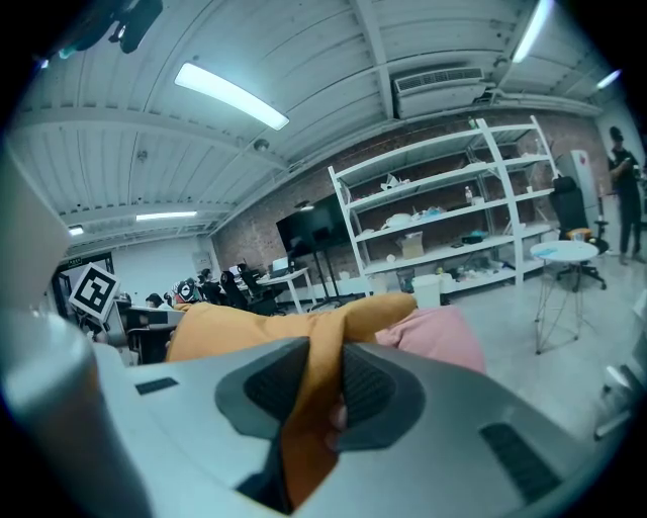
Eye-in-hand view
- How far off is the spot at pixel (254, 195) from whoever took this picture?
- 3154 millimeters.
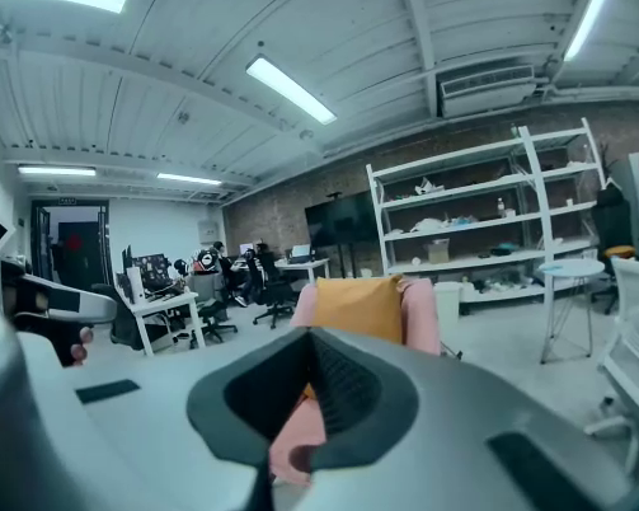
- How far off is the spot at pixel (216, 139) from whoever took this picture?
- 2429 millimeters.
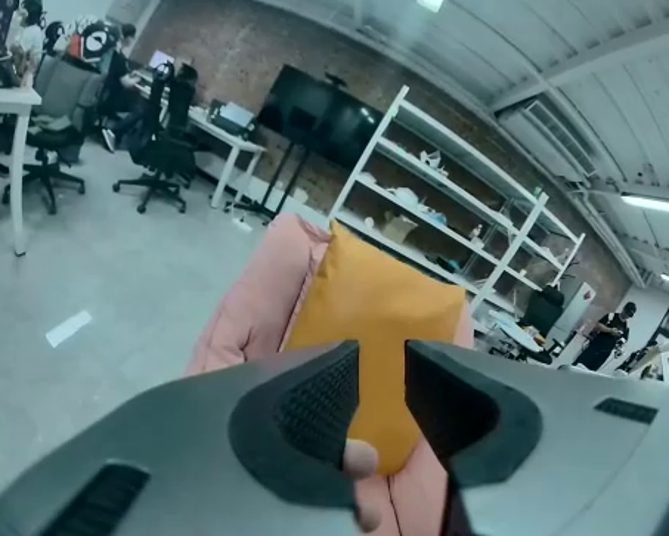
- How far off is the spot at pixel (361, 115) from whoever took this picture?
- 1934 millimeters.
